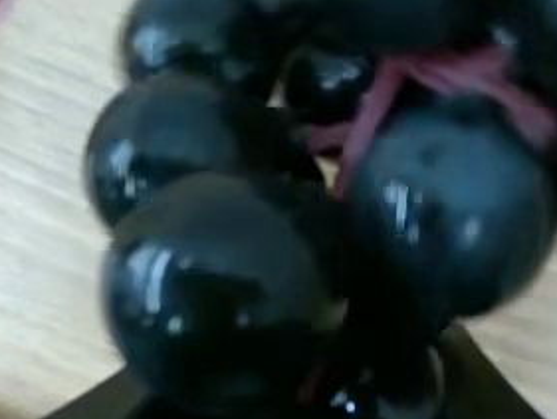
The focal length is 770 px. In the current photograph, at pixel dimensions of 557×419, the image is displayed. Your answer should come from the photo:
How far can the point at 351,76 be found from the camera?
0.315 feet

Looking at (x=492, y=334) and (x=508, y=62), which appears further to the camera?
(x=492, y=334)

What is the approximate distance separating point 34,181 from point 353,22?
0.109 meters

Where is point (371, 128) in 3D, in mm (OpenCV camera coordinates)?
(11, -10, 93)

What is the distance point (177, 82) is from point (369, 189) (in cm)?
2.5

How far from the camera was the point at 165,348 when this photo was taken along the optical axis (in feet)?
0.233

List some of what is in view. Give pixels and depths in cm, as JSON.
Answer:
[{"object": "grapes", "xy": [407, 80], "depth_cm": 9.3}]

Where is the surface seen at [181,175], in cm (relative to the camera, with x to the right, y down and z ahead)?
(-1.0, -0.4, 8.5)

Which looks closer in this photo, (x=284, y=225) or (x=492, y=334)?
(x=284, y=225)

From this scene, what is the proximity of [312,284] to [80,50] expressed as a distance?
0.117 metres

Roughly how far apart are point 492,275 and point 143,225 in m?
0.038

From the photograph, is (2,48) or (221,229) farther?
(2,48)

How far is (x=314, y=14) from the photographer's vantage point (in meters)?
0.093

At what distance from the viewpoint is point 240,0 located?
0.097m

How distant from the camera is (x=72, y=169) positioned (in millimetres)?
176

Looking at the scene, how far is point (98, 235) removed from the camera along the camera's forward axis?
0.176 meters

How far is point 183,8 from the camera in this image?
9.6cm

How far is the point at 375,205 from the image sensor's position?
86mm
